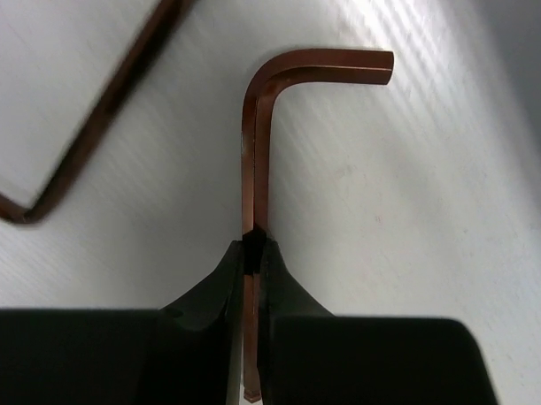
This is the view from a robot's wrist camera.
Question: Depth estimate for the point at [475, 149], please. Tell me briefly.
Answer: Maybe 4.9 inches.

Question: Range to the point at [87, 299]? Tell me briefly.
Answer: Maybe 6.7 inches.

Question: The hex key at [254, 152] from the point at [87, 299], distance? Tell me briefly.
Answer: Roughly 4.6 inches in a straight line.

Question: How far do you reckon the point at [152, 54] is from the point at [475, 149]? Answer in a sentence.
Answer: They're about 4.6 inches apart.

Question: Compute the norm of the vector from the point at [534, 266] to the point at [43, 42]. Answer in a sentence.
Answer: I'd say 8.2 inches.

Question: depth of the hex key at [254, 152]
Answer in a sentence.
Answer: The depth is 5.0 inches.

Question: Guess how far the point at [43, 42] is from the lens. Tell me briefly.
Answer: Depth: 4.6 inches.

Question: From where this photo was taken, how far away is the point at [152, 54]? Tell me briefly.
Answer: 4.5 inches from the camera.

